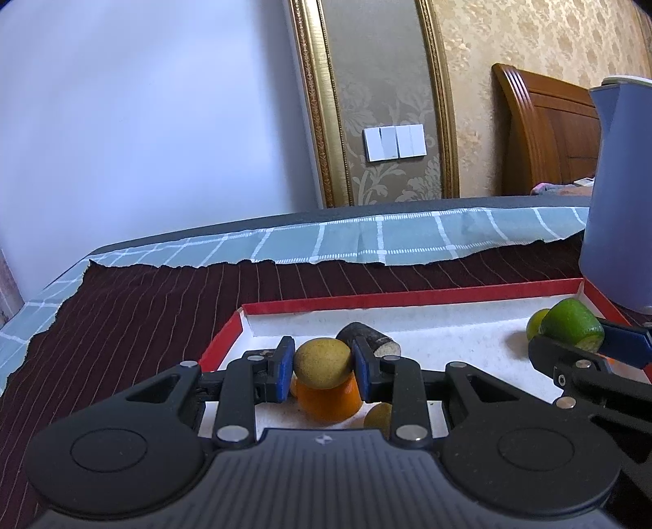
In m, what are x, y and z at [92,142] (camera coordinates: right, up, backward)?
(-0.707, 0.393, -0.675)

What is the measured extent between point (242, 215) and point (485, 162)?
801mm

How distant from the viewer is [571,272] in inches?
10.41

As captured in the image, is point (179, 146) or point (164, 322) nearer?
point (164, 322)

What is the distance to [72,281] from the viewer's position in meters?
0.492

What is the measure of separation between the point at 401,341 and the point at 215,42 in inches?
34.46

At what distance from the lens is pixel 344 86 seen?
26.52 inches

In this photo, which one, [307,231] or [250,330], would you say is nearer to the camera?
[250,330]

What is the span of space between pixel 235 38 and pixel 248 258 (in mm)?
672

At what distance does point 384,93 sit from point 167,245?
25.37 inches

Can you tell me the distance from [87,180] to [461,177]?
119.8cm

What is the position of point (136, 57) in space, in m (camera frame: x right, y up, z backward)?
(-0.544, 0.623, -0.601)

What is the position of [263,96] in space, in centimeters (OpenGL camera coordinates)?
(-16.1, 47.7, -72.6)

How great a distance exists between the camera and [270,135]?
0.779 meters

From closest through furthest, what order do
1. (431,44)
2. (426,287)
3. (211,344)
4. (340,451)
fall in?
(340,451)
(211,344)
(426,287)
(431,44)

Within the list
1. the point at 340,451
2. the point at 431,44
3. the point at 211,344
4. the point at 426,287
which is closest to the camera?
the point at 340,451

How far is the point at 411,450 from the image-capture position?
0.053 metres

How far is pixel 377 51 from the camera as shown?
0.645m

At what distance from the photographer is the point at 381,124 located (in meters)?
0.729

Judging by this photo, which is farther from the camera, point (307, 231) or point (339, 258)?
point (307, 231)

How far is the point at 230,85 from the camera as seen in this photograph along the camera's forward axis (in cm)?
69.8

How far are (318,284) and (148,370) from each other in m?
0.199

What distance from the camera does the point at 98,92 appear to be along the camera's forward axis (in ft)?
2.014
